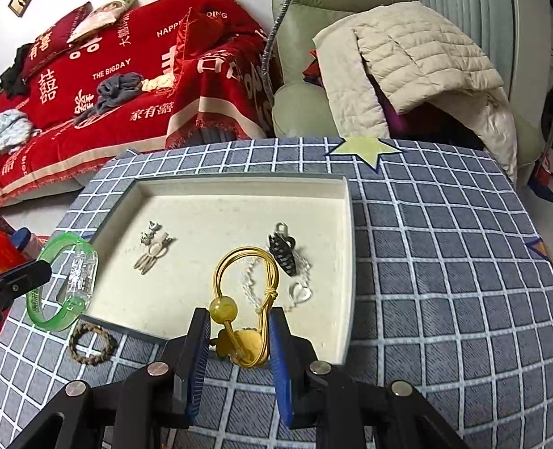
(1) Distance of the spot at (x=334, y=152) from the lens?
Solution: 15.8 in
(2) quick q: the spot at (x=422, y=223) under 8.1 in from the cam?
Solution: No
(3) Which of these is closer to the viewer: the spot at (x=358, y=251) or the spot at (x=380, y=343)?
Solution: The spot at (x=380, y=343)
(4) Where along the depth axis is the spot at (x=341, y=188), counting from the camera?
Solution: 12.4 in
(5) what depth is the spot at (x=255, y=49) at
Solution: 44.8 in
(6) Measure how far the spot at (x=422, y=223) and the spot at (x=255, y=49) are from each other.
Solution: 48.0 in
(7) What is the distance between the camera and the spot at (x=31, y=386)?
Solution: 6.8 in
